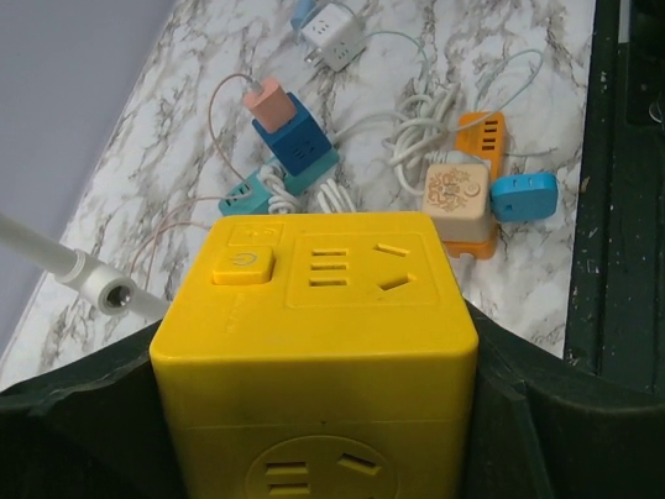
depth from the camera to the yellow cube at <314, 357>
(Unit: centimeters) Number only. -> 8.4
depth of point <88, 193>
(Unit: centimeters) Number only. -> 77.4
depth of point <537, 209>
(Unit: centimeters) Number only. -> 43.9
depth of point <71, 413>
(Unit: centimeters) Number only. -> 6.8
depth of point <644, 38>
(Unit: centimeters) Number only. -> 47.2
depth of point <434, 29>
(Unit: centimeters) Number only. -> 63.2
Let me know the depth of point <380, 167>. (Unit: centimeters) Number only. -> 57.9
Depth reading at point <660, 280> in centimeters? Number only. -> 41.5
